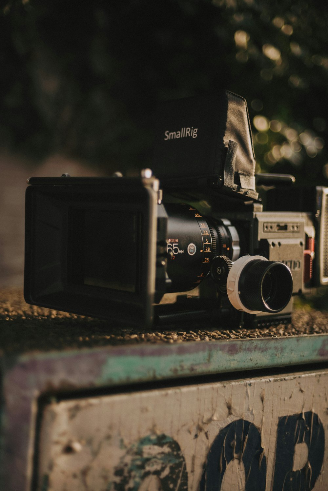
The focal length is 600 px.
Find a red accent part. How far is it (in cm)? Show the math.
Location: (309, 260)
Endpoints: (306, 283), (310, 237)
Apparent span = sqrt((310 - 306)**2 + (283 - 237)**2) = 46 px
Real span ~ 6.7 cm
Distance = focal length * real span / apparent span = 600 * 6.7 / 46 = 87.4 cm
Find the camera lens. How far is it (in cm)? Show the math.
Location: (195, 245)
Endpoints: (175, 291), (206, 217)
Apparent span = sqrt((206 - 175)**2 + (291 - 217)**2) = 80 px
Real span ~ 10.1 cm
Distance = focal length * real span / apparent span = 600 * 10.1 / 80 = 75.8 cm
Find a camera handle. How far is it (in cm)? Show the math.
Location: (274, 180)
Endpoints: (255, 179), (294, 181)
Apparent span = sqrt((294 - 255)**2 + (181 - 179)**2) = 39 px
Real span ~ 5.8 cm
Distance = focal length * real span / apparent span = 600 * 5.8 / 39 = 89.2 cm
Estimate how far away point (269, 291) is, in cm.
75.0
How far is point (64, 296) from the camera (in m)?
0.765
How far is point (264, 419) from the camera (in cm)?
72.0
